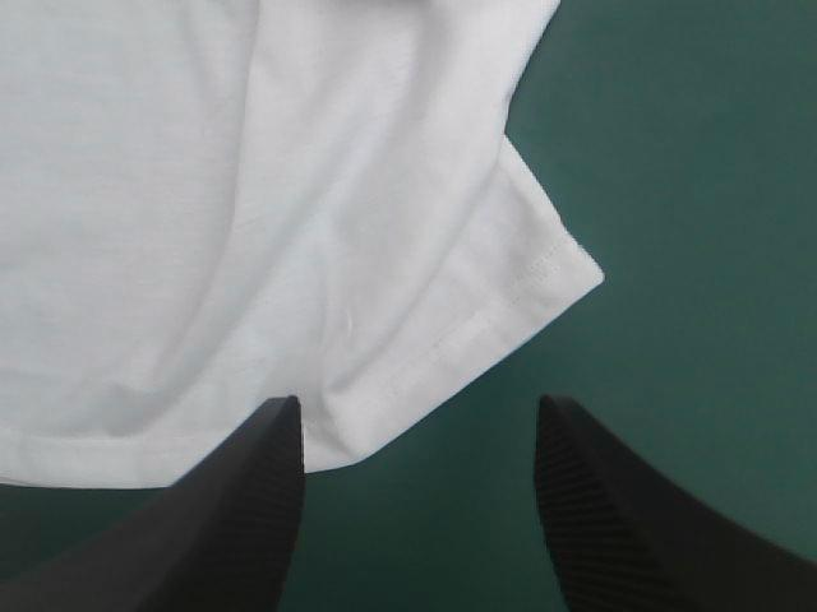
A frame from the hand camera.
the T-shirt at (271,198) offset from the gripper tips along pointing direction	14.8 cm
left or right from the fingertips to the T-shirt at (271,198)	left
